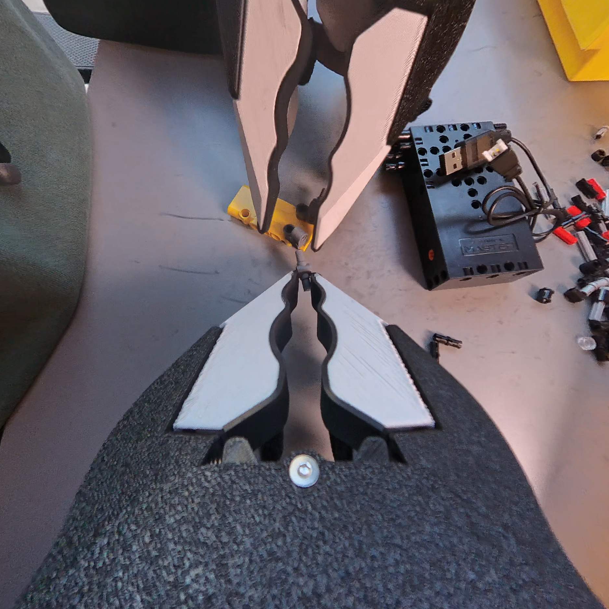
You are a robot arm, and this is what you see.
Input: Which one is less deep in the scene, the surface at (534,184) or the surface at (220,334)?
Output: The surface at (220,334)
Input: how far away is the surface at (534,184) from the surface at (555,14)
Write numbers in words.
Output: One hundred fifty-nine millimetres
Input: Estimate how far from the lens the surface at (34,331) is. Write numbers in words.
Output: One hundred forty-one millimetres
Input: The surface at (89,214) and the surface at (220,334): distance? Write numbers in words.
Output: One hundred fifty-four millimetres
